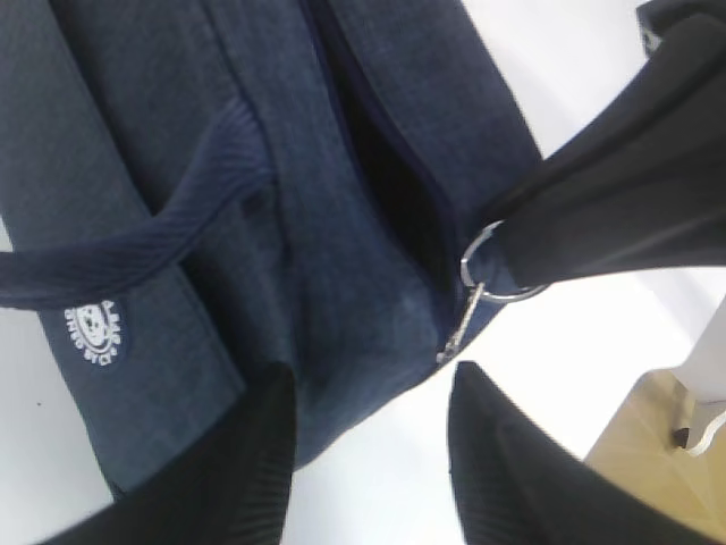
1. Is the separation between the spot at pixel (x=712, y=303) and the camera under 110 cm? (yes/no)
Yes
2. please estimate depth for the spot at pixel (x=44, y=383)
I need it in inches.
Around 10.0 in
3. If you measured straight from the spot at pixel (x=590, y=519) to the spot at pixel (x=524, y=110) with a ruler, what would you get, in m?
Around 0.466 m
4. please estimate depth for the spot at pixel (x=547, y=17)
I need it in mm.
Around 562 mm
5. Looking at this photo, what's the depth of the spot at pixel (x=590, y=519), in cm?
Around 6.6 cm
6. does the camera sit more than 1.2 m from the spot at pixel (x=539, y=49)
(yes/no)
No
